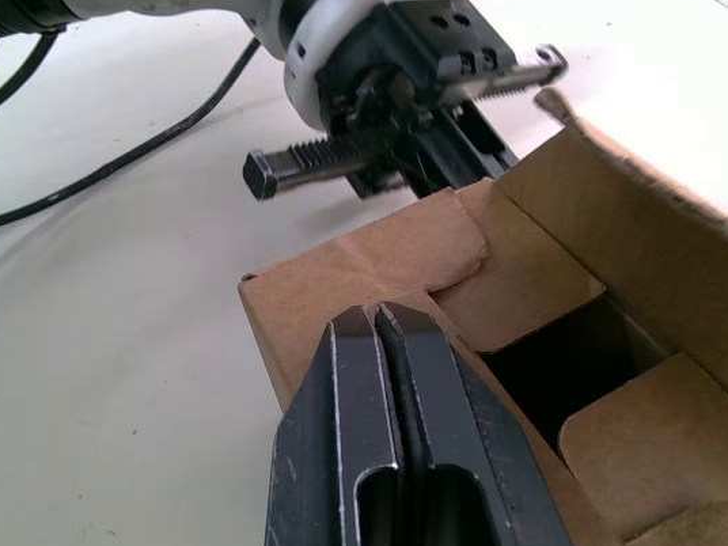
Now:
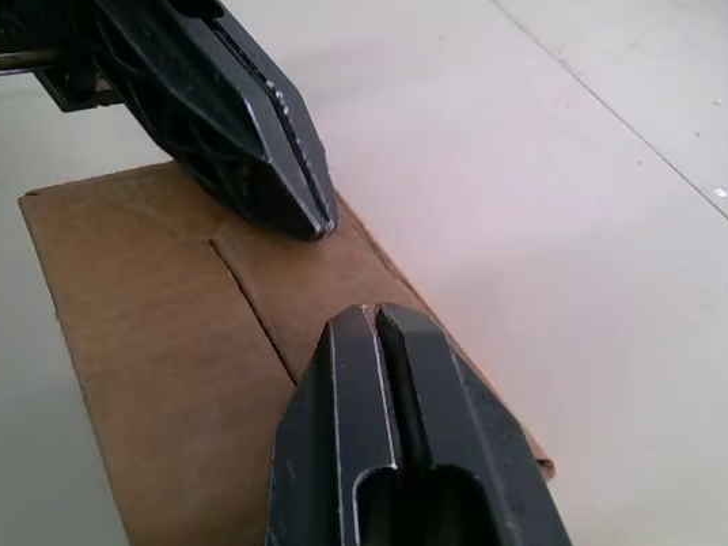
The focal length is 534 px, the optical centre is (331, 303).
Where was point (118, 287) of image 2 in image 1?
hidden
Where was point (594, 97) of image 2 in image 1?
out of view
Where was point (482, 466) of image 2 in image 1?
on the gripper
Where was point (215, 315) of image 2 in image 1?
hidden
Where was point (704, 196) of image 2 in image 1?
out of view
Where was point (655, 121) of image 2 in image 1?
out of view
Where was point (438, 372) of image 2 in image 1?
on the gripper
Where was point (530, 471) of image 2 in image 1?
on the gripper
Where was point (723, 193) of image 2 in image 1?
out of view
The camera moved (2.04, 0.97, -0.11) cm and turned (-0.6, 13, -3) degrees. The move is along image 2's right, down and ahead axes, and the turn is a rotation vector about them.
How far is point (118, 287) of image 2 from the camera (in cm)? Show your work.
In image 1: hidden, so can't triangulate
Depth by eye ~ 10.9 cm
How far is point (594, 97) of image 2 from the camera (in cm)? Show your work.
In image 1: out of view, so can't triangulate
Depth by eye ~ 28.6 cm
